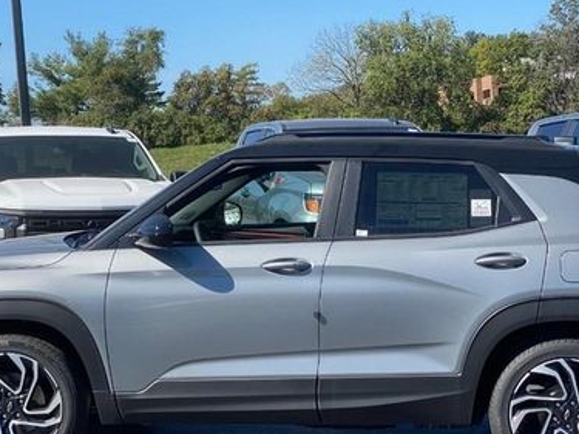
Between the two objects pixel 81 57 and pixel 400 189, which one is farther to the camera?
pixel 81 57

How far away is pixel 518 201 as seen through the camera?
543 cm

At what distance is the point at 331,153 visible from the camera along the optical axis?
5.58 meters

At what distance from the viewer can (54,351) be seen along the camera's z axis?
5520 millimetres

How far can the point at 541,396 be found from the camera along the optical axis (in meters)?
5.37

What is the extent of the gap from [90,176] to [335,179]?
6.03m

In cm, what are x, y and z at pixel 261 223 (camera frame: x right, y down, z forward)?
(-15, 3, 571)

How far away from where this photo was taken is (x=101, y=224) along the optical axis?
971 cm

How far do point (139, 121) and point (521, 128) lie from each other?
23974 millimetres

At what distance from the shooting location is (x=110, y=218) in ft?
31.9

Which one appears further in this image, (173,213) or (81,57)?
(81,57)

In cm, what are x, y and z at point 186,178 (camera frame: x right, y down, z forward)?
(-53, -20, 561)

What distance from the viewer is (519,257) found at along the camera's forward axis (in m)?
5.30

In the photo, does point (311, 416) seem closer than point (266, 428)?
Yes

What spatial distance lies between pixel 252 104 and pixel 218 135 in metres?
7.46

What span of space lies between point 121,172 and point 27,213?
6.26 ft

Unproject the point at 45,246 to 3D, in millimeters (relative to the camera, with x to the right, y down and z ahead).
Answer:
(-1307, 158, 5812)

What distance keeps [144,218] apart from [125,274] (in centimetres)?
31

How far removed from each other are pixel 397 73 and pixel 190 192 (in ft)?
150

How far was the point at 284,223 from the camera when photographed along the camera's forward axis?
18.7ft

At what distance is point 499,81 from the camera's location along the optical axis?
201ft

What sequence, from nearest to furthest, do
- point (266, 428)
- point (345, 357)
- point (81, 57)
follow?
point (345, 357) → point (266, 428) → point (81, 57)

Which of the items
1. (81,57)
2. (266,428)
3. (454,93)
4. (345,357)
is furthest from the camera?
(81,57)
